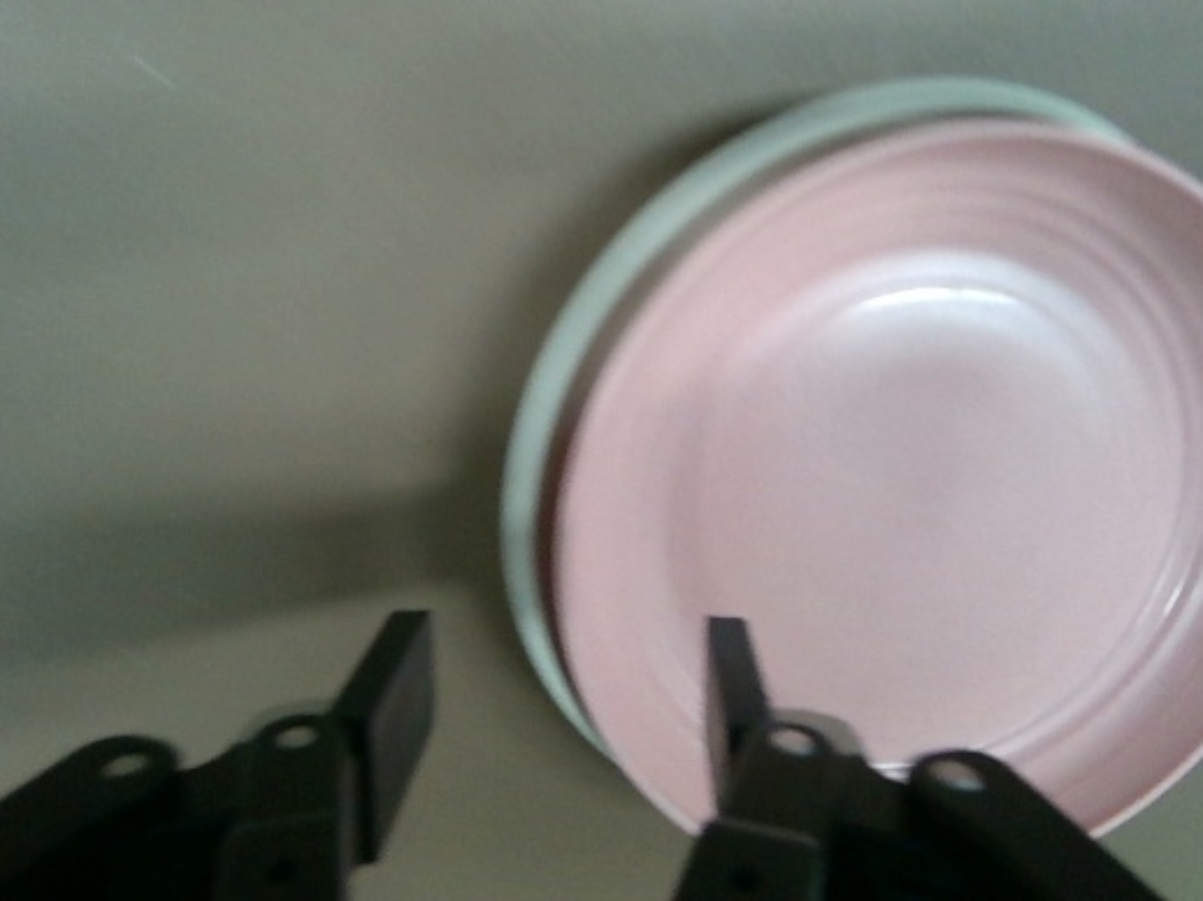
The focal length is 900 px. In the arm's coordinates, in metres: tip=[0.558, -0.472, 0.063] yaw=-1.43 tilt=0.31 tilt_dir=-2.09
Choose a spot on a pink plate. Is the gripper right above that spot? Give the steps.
Pink plate: pixel (969, 412)
Going straight down, the gripper lands at: (530, 579)
Error right in the image ≈ 0.112 m
Error up in the image ≈ 0.028 m
Image right, in the arm's axes = (cos(yaw), sin(yaw)) = (cos(-1.43), sin(-1.43)) = (0.140, -0.990)
Image up, in the arm's axes = (-sin(yaw), cos(yaw)) = (0.990, 0.140)
Move = error right × image right + error up × image up = 0.112 × (0.140, -0.990) + 0.028 × (0.990, 0.140) = (0.043, -0.107) m
New position = tip + move = (0.558, -0.472) + (0.043, -0.107) = (0.601, -0.579) m
Distance to move = √(0.043² + (-0.107)²) = 0.115 m
Lined up (within 0.02 m)? 0.115 ≥ 0.02, so no
